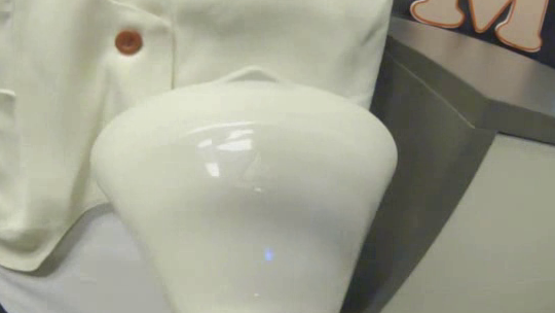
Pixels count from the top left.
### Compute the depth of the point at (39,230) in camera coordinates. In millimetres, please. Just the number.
156

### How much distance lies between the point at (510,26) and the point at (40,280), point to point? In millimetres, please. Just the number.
784

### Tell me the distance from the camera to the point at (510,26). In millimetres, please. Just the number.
458

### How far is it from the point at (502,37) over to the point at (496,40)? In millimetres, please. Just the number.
16

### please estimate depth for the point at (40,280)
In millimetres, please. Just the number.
185

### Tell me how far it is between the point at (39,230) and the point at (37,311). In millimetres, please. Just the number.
126

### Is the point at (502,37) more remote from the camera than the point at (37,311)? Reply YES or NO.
YES

